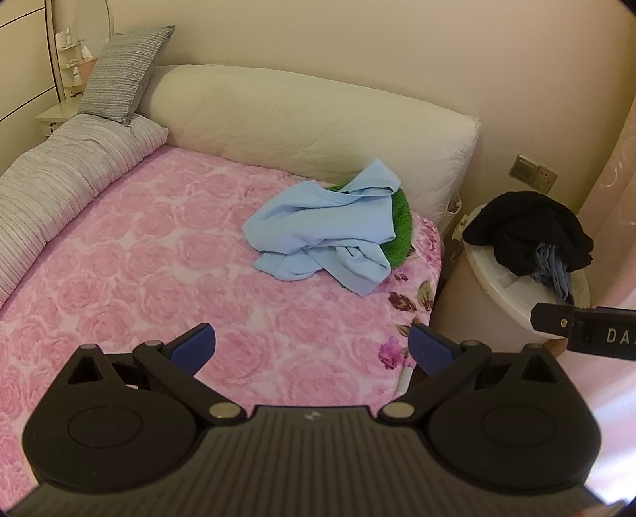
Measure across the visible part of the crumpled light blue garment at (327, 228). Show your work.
Real size ≈ 23.7 cm
Opposite edges: (313, 180), (346, 288)
Size in the image = √((346 − 313)² + (288 − 180)²) = 113 px
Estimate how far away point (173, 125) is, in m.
0.85
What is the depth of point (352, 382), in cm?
45.1
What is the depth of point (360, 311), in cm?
54.2
